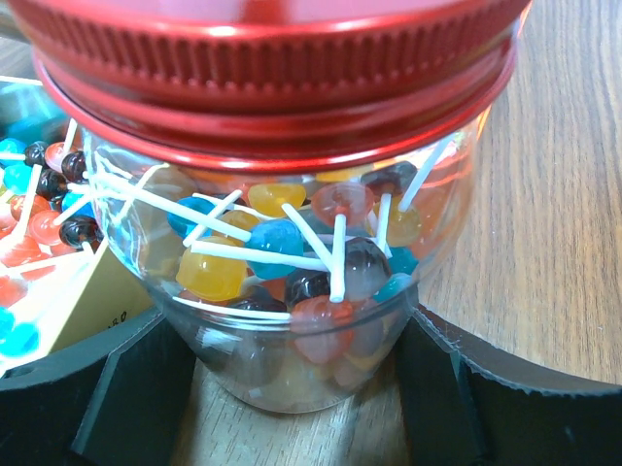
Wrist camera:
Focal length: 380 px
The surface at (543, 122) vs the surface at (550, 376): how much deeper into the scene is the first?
15.3 cm
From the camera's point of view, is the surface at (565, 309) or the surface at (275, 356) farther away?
the surface at (565, 309)
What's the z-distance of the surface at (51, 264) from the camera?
15.2 cm
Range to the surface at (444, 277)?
16.3 cm
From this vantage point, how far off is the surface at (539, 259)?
17.0 cm
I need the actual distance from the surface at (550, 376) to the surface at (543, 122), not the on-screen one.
20.1 cm
